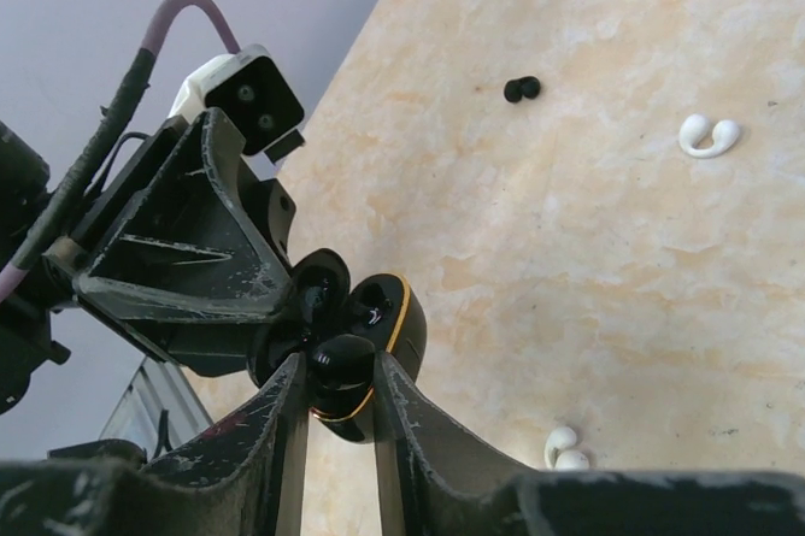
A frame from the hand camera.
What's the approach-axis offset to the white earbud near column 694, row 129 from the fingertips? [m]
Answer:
Around 0.173 m.
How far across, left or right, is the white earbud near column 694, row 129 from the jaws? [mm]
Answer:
Right: 193 mm.
